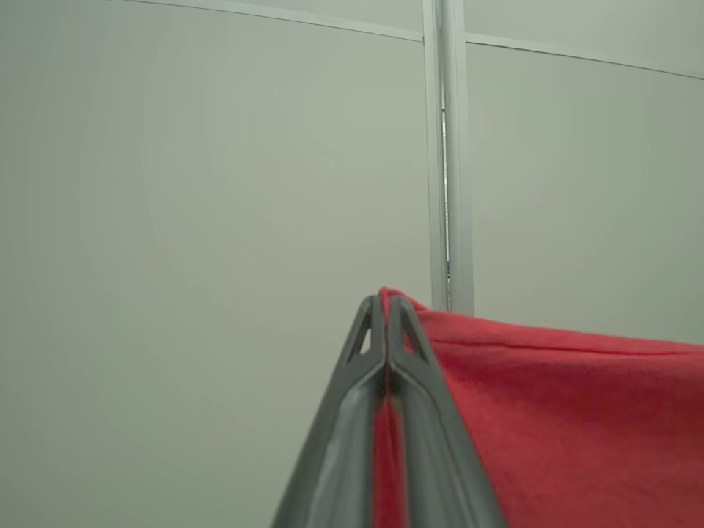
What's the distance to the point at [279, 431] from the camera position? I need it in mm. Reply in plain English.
Measured from the camera, the point at [279, 431] is 499 mm away.
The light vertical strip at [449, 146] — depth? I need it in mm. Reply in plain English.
Relative to the camera, the light vertical strip at [449, 146] sits at a depth of 563 mm.
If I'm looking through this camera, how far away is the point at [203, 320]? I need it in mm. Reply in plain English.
The camera is separated from the point at [203, 320] by 501 mm.
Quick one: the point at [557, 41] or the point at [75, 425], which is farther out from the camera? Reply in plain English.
Seen from the camera, of the point at [75, 425] and the point at [557, 41] the further one is the point at [557, 41].
